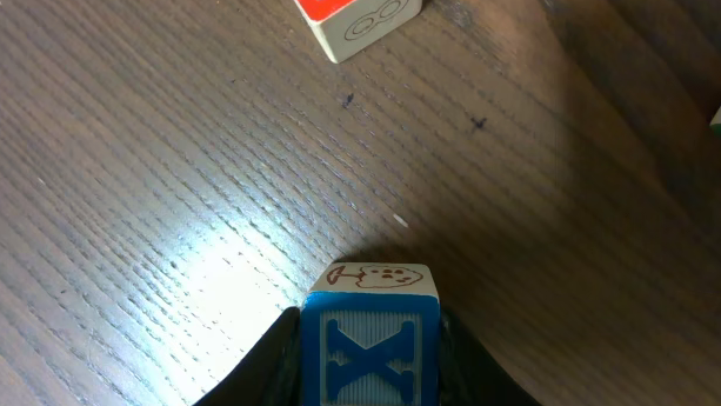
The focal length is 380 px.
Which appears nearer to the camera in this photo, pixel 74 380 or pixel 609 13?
pixel 609 13

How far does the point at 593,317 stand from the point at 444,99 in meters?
0.077

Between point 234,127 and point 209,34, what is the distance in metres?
0.029

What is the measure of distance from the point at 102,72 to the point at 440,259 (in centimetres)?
12.0

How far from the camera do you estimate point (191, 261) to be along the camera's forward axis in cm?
12.0

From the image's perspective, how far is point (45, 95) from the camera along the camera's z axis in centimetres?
12.1

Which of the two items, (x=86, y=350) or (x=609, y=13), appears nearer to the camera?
(x=609, y=13)

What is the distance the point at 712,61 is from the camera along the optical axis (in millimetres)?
103

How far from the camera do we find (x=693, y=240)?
0.349ft

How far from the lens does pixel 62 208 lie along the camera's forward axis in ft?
0.403

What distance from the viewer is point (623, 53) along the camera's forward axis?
0.345 feet

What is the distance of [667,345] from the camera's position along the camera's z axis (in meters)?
0.109

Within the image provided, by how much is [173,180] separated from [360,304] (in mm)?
74

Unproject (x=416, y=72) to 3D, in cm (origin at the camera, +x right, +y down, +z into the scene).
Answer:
(1.6, -3.8, 11.1)

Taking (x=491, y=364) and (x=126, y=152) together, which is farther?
(x=126, y=152)

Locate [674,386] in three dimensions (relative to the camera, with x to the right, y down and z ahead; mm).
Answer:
(90, 53, 109)

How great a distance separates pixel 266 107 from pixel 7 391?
0.129 metres

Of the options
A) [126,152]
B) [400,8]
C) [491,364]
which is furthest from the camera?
[126,152]

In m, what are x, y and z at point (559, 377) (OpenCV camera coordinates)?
(0.059, 0.051, 0.112)

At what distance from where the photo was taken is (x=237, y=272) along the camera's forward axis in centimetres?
11.9

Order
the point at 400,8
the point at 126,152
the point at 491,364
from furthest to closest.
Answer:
1. the point at 126,152
2. the point at 400,8
3. the point at 491,364

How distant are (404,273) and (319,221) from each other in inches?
1.21

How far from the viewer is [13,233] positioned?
0.410ft
